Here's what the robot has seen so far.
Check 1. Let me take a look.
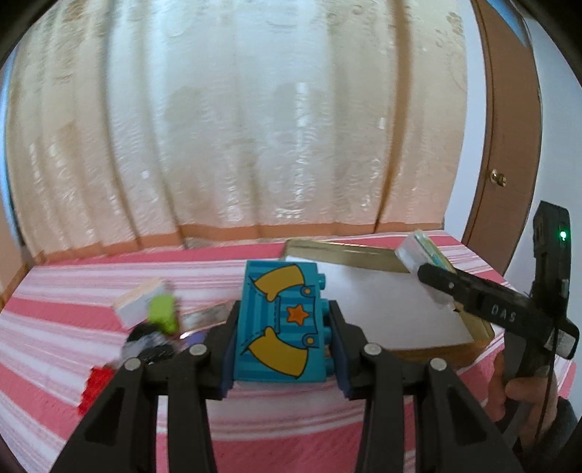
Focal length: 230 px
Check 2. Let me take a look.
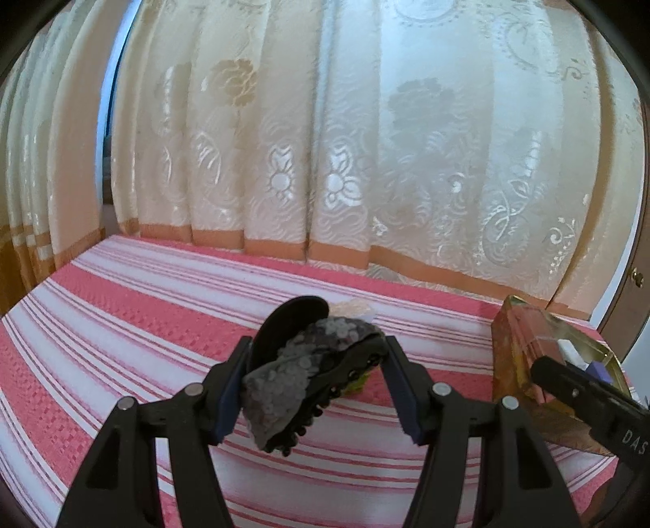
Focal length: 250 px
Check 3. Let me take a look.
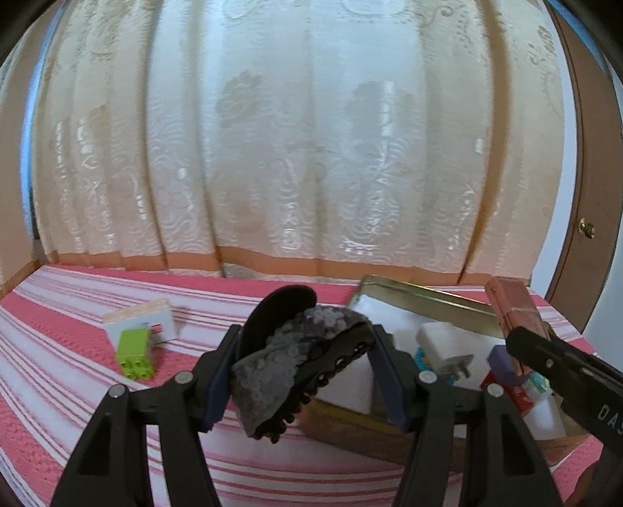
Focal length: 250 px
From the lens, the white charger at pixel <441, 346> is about 0.17 m away.
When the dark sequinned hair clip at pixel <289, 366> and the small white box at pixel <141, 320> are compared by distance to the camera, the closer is the dark sequinned hair clip.
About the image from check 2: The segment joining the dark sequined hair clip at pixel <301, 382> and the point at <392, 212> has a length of 0.31 m.
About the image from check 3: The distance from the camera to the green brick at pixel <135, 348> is 0.16 m.
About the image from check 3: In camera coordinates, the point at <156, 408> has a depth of 0.06 m.
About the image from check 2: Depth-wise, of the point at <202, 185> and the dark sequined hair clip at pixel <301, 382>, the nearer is the dark sequined hair clip at pixel <301, 382>.
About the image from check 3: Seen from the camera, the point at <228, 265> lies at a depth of 0.39 m.
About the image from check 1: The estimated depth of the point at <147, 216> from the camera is 0.35 m.
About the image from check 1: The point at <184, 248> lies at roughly 0.42 m from the camera.
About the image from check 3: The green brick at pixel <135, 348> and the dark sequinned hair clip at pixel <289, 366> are 0.17 m apart.
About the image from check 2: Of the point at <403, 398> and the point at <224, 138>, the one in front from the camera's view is the point at <403, 398>.
